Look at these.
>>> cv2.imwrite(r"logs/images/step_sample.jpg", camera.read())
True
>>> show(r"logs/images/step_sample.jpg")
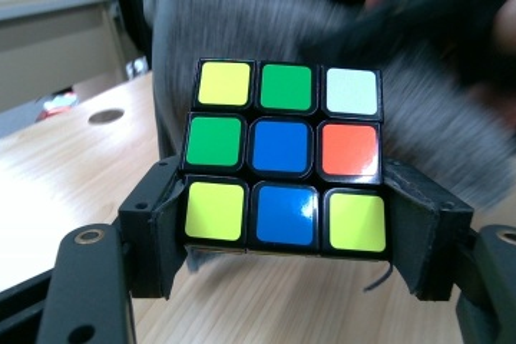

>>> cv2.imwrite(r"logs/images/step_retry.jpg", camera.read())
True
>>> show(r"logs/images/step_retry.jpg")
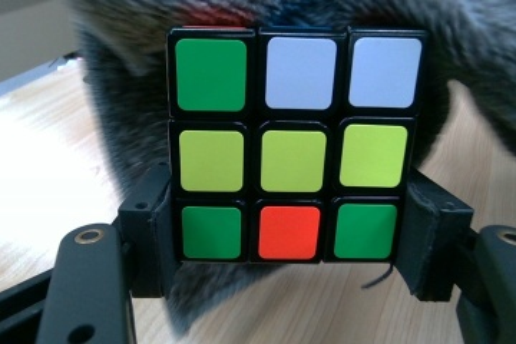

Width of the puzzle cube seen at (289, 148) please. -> Approximately 2.4 inches
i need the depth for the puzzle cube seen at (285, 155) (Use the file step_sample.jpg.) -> Approximately 3.5 inches
